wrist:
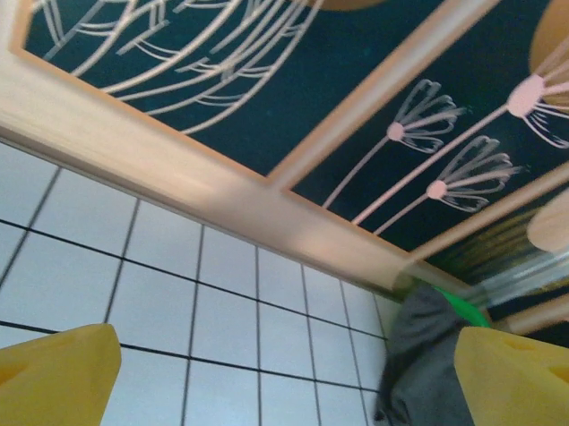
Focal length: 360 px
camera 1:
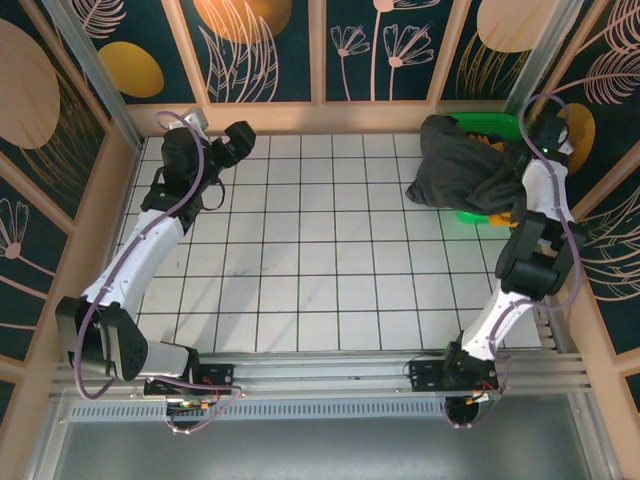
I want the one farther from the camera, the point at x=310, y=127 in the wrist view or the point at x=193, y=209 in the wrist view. point at x=193, y=209 in the wrist view
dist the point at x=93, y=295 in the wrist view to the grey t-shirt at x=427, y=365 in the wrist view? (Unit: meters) 0.502
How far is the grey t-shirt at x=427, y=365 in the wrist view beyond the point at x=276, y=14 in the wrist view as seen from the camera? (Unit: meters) 0.221
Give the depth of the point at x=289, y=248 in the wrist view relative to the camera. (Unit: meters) 0.624
